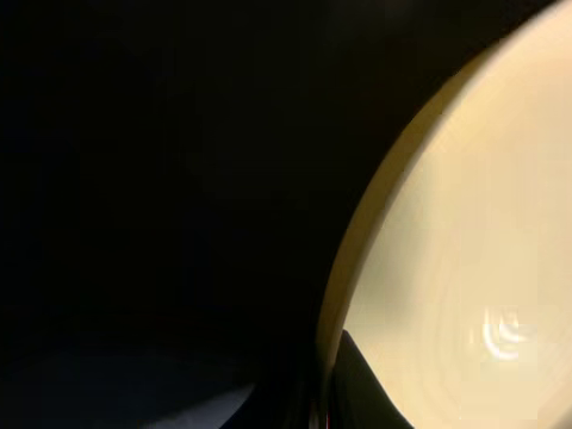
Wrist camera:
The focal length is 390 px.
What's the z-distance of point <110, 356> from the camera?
7.6 cm
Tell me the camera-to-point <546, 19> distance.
10.1 cm
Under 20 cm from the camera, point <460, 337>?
Yes
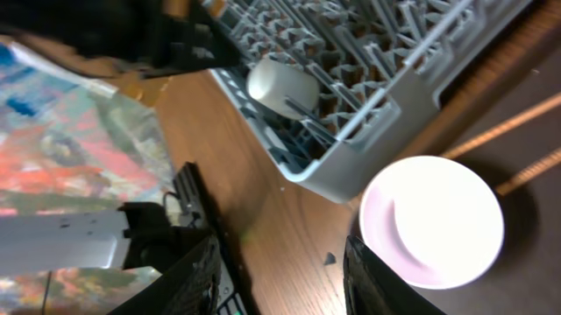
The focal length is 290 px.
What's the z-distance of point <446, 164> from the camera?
26.3 cm
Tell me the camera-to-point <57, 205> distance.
95.2 cm
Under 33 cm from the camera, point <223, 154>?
No
